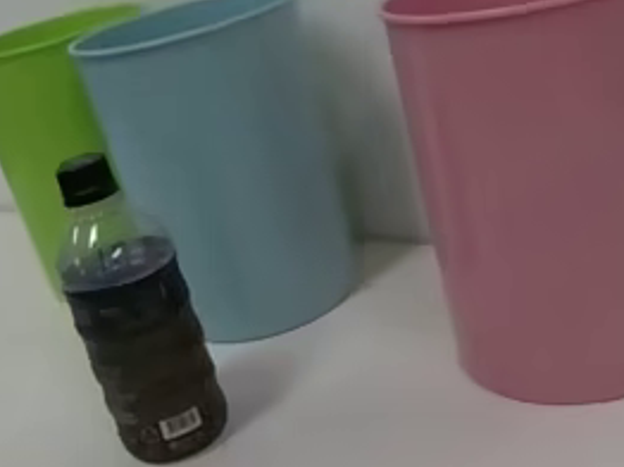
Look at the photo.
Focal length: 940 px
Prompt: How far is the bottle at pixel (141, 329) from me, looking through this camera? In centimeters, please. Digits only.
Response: 52.0

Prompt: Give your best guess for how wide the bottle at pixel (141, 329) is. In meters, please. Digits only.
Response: 0.065

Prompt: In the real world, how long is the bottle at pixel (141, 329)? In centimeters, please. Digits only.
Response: 18.4

